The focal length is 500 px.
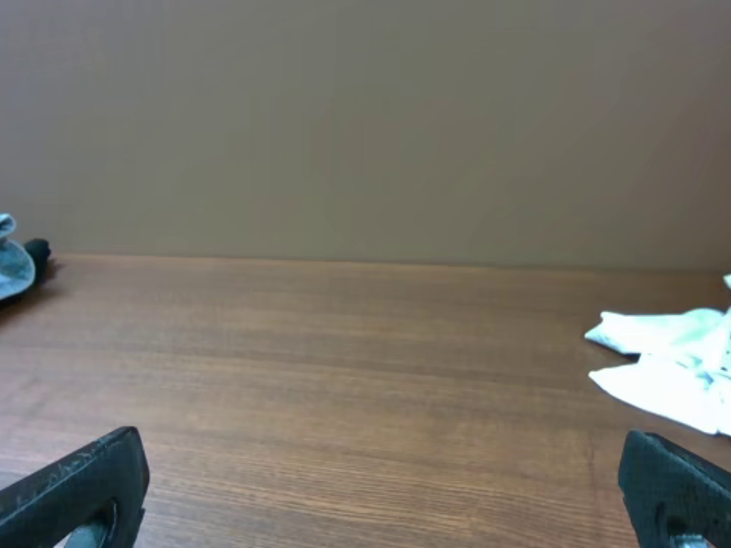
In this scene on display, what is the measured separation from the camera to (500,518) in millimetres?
294

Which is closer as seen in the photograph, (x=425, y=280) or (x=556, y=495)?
(x=556, y=495)

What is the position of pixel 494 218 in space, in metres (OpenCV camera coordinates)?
(0.157, -0.067, 0.591)

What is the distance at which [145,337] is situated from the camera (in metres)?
0.524

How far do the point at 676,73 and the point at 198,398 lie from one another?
21.66 inches

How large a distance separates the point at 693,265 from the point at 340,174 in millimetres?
437

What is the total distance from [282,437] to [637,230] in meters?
0.456

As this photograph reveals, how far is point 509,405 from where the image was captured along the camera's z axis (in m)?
0.383

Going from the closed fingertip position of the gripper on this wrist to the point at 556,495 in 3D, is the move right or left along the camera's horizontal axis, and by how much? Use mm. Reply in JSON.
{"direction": "right", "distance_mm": 116}

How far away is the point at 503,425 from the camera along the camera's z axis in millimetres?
364

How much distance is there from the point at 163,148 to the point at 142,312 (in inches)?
8.68

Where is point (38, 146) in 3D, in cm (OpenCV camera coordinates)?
(-44.5, -17.4, 69.5)

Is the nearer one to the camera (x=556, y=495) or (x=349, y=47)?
(x=556, y=495)

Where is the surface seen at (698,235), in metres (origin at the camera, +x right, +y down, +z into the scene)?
(0.383, -0.045, 0.543)

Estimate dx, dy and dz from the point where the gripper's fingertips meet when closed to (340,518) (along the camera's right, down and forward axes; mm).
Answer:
(-20, 116, 210)

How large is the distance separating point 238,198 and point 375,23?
280 mm

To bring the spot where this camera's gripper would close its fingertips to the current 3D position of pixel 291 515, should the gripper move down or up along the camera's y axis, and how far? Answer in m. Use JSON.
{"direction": "down", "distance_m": 0.115}

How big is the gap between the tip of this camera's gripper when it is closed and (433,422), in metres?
0.294

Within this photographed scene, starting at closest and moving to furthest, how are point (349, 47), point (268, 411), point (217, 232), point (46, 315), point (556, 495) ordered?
point (556, 495) < point (268, 411) < point (349, 47) < point (46, 315) < point (217, 232)

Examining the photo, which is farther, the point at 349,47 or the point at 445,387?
the point at 349,47

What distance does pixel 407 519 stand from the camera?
299 millimetres

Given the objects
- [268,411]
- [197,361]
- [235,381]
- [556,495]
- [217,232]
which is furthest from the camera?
[217,232]

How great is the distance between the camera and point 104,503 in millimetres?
83

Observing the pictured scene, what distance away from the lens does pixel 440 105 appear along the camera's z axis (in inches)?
21.47

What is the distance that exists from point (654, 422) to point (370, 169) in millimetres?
400

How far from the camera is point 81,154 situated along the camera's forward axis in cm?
68.5

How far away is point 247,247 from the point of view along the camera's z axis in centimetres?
69.2
